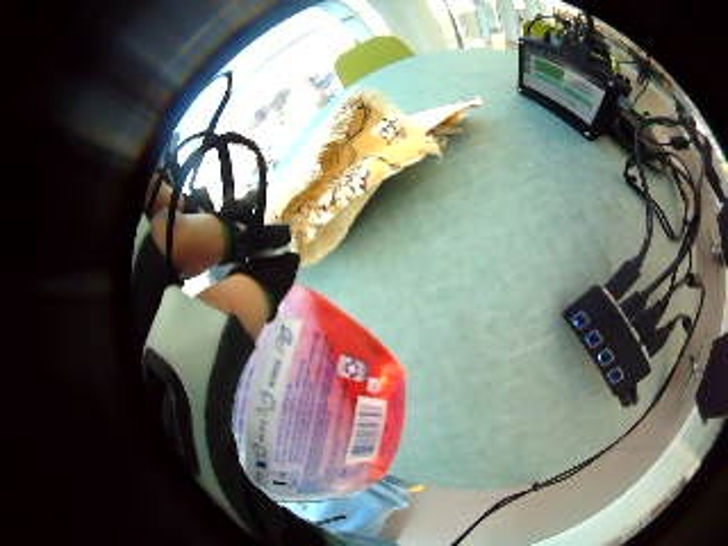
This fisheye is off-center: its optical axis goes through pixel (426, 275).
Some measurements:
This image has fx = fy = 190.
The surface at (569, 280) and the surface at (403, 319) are 6.3 in apart.
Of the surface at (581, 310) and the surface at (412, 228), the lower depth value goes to the surface at (581, 310).
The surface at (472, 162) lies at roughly 6.8 in from the camera.
